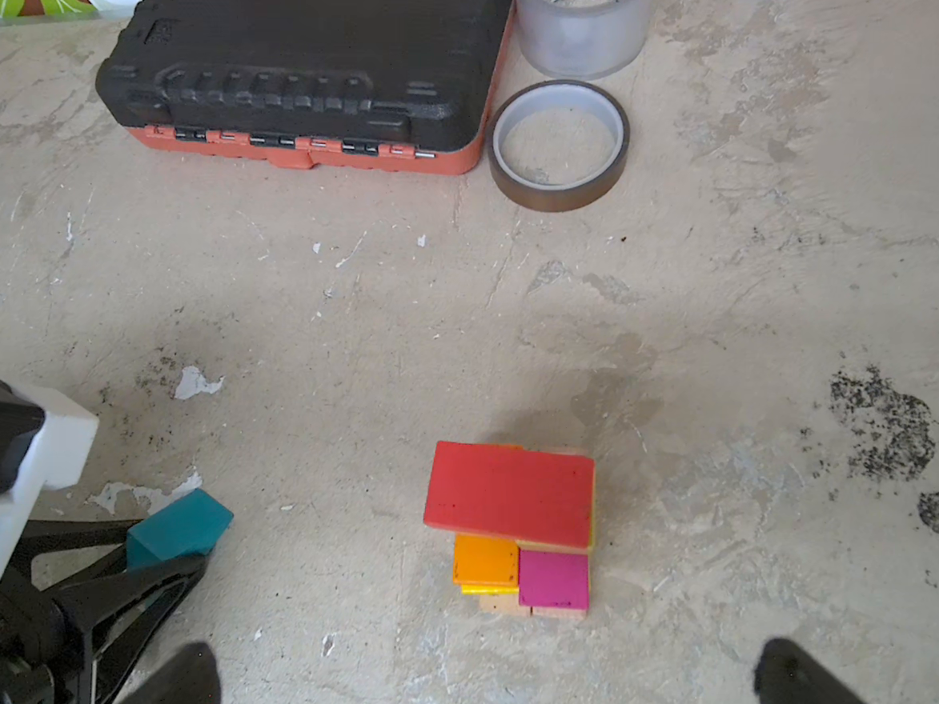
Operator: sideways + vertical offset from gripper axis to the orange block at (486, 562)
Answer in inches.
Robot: 0.1 inches to the right, 3.5 inches down
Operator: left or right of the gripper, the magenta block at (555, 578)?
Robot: right
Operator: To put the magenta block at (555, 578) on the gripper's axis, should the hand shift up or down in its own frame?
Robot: down
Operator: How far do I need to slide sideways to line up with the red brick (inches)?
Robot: 0.4 inches to the right
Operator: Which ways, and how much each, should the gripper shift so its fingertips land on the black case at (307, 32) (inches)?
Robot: 4.3 inches to the left, 4.4 inches up, 13.6 inches forward
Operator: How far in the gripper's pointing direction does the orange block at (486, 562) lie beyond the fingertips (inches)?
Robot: about 4.3 inches
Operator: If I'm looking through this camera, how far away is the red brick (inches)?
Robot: about 7.8 inches
